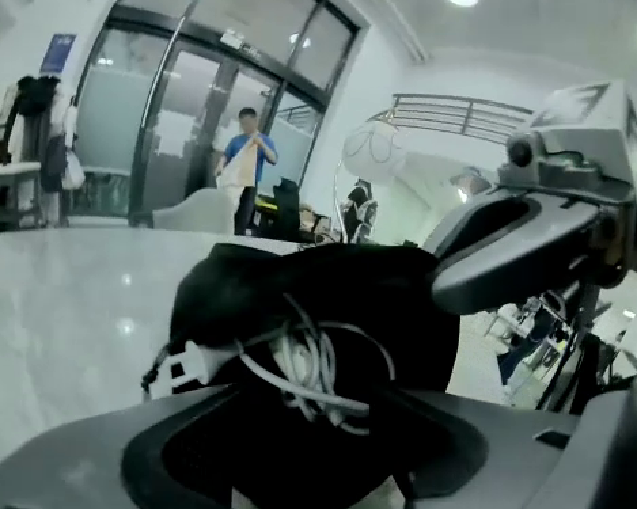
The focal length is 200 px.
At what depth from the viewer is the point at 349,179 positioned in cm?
388.6

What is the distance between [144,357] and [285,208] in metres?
2.674

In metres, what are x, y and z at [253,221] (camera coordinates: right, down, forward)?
(-1.057, -0.549, 3.285)

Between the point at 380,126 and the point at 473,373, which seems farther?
the point at 380,126

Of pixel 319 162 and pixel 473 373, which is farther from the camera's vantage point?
pixel 319 162

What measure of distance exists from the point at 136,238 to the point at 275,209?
2.837 metres

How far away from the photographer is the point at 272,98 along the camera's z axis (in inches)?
107.82

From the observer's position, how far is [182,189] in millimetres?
2507

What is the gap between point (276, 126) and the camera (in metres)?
3.020

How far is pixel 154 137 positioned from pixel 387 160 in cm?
300.9

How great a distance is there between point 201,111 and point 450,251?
10.790ft

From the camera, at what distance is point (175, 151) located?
7.415 ft

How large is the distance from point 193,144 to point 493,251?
10.647 ft

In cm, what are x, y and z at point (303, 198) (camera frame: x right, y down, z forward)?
(-25.5, -97.8, 358.1)

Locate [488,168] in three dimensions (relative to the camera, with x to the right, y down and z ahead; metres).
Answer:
(2.568, -1.380, 2.589)

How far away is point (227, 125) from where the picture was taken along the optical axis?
8.368ft

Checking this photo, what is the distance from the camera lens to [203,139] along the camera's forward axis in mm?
2427

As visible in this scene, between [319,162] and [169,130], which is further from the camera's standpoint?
[319,162]

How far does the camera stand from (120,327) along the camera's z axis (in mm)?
145

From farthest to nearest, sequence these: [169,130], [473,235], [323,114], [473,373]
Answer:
1. [323,114]
2. [169,130]
3. [473,373]
4. [473,235]

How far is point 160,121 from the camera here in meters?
1.983

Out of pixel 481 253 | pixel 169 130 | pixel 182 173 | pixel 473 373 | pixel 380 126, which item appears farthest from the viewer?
pixel 182 173

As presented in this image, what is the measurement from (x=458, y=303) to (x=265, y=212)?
10.731 ft
